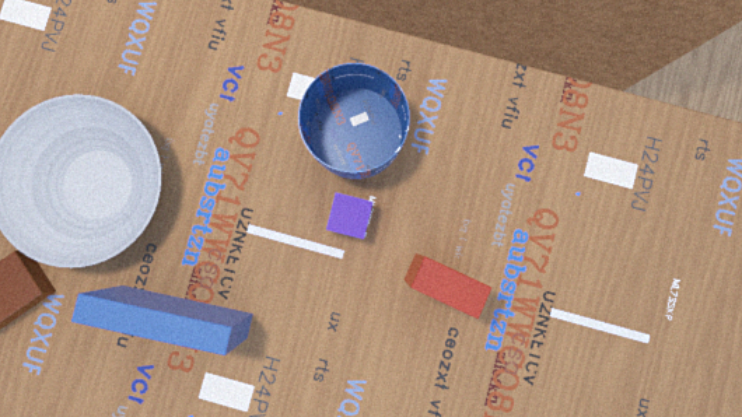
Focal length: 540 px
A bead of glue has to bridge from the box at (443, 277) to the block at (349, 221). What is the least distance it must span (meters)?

0.05

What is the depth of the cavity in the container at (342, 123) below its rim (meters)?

0.07

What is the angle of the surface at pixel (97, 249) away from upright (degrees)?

45

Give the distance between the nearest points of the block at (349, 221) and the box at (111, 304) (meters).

0.11

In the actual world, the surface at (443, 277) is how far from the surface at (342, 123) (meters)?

0.19

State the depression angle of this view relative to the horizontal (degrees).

87

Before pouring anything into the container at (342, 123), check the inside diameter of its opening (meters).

0.09

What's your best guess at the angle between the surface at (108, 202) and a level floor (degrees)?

0

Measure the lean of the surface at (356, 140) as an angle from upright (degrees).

90

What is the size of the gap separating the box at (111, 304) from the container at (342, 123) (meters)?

0.15

